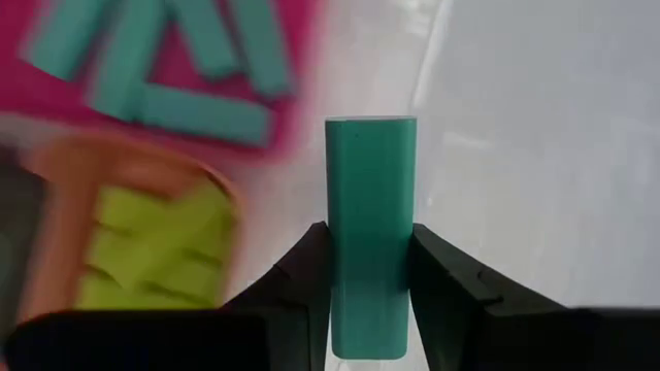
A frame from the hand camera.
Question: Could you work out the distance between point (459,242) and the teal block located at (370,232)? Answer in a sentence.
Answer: distance from point (459,242) to the teal block located at (370,232) is roughly 15.3 cm

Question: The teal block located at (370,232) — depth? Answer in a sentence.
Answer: In this image, the depth of the teal block located at (370,232) is roughly 9.0 cm.

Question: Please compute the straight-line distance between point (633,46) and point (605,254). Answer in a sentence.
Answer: The distance from point (633,46) to point (605,254) is 13.9 cm.

